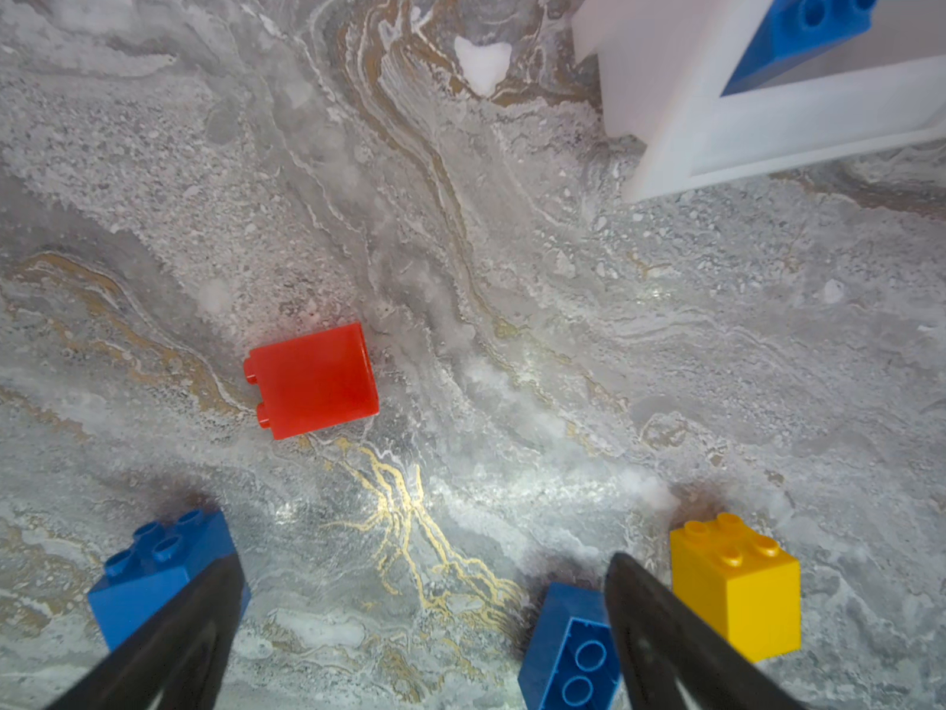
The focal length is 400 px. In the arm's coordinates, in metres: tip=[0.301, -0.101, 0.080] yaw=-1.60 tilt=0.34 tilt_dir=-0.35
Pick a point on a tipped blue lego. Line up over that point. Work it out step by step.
Tipped blue lego: pixel (567, 645)
Going straight down, the gripper lands at: (399, 453)
Gap right in the picture ≈ 0.068 m
Gap up in the picture ≈ -0.075 m
Picture right, in the arm's axes = (cos(yaw), sin(yaw)) = (cos(-1.60), sin(-1.60)) = (-0.029, -1.000)
Picture up, in the arm's axes = (-sin(yaw), cos(yaw)) = (1.000, -0.029)
Move = gap right * picture right + gap up * picture up = 0.068 * (-0.029, -1.000) + (-0.075) * (1.000, -0.029) = (-0.077, -0.066) m
Target = tip + move = (0.301, -0.101) + (-0.077, -0.066) = (0.224, -0.167) m
Distance to move = sqrt((-0.077)^2 + (-0.066)^2) = 0.101 m
Lined up to begin with (within 0.02 m)? 0.101 >= 0.02, so no
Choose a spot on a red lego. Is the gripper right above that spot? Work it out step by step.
Red lego: pixel (313, 380)
Going straight down, the gripper lands at: (399, 453)
Gap right in the picture ≈ -0.032 m
Gap up in the picture ≈ 0.033 m
Picture right, in the arm's axes = (cos(yaw), sin(yaw)) = (cos(-1.60), sin(-1.60)) = (-0.029, -1.000)
Picture up, in the arm's axes = (-sin(yaw), cos(yaw)) = (1.000, -0.029)
Move = gap right * picture right + gap up * picture up = -0.032 * (-0.029, -1.000) + 0.033 * (1.000, -0.029) = (0.034, 0.031) m
Target = tip + move = (0.301, -0.101) + (0.034, 0.031) = (0.335, -0.070) m
Distance to move = sqrt(0.034^2 + 0.031^2) = 0.046 m
Lined up (within 0.02 m)? 0.046 >= 0.02, so no
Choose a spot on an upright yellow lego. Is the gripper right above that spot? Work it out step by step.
Upright yellow lego: pixel (735, 590)
Going straight down, the gripper lands at: (399, 453)
Gap right in the picture ≈ 0.128 m
Gap up in the picture ≈ -0.046 m
Picture right, in the arm's axes = (cos(yaw), sin(yaw)) = (cos(-1.60), sin(-1.60)) = (-0.029, -1.000)
Picture up, in the arm's axes = (-sin(yaw), cos(yaw)) = (1.000, -0.029)
Move = gap right * picture right + gap up * picture up = 0.128 * (-0.029, -1.000) + (-0.046) * (1.000, -0.029) = (-0.050, -0.127) m
Target = tip + move = (0.301, -0.101) + (-0.050, -0.127) = (0.251, -0.228) m
Distance to move = sqrt((-0.050)^2 + (-0.127)^2) = 0.136 m
Lined up (within 0.02 m)? 0.136 >= 0.02, so no
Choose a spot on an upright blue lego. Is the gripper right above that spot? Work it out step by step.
Upright blue lego: pixel (154, 571)
Going straight down, the gripper lands at: (399, 453)
Gap right in the picture ≈ -0.081 m
Gap up in the picture ≈ -0.021 m
Picture right, in the arm's axes = (cos(yaw), sin(yaw)) = (cos(-1.60), sin(-1.60)) = (-0.029, -1.000)
Picture up, in the arm's axes = (-sin(yaw), cos(yaw)) = (1.000, -0.029)
Move = gap right * picture right + gap up * picture up = -0.081 * (-0.029, -1.000) + (-0.021) * (1.000, -0.029) = (-0.019, 0.082) m
Target = tip + move = (0.301, -0.101) + (-0.019, 0.082) = (0.282, -0.019) m
Distance to move = sqrt((-0.019)^2 + 0.082^2) = 0.084 m
Lined up (within 0.02 m)? 0.084 >= 0.02, so no
